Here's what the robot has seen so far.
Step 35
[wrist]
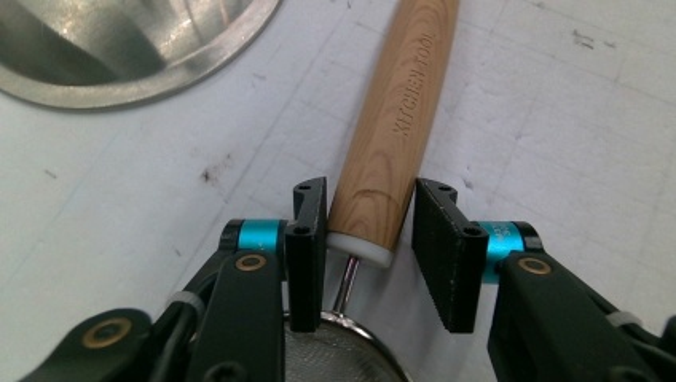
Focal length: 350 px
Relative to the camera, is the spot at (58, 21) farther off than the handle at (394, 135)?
Yep
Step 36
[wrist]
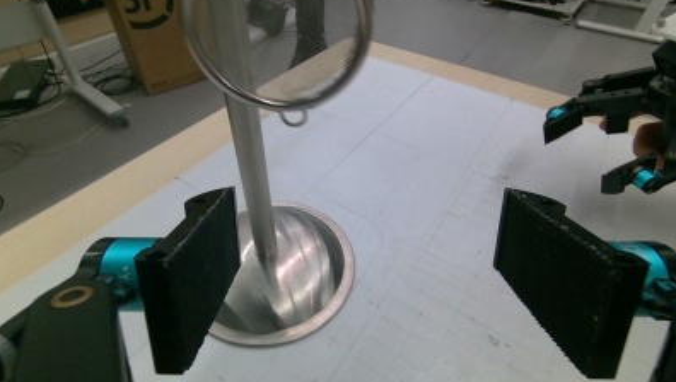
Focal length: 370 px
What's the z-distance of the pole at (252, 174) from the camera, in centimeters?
24.3
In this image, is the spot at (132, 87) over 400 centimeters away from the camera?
Nope
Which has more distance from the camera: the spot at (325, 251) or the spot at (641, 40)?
spot at (641, 40)
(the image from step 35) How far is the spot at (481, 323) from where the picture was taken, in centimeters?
10.2
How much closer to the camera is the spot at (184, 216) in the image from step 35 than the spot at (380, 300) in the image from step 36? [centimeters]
18.3
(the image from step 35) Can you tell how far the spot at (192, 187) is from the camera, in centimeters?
12.0
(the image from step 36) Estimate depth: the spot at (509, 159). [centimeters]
44.2
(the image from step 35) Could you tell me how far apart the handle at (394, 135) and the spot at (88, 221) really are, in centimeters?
10.7
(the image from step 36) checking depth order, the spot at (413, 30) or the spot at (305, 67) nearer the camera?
spot at (305, 67)
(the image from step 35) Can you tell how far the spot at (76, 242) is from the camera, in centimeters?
11.6
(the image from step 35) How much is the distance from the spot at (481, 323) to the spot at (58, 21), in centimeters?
18.7
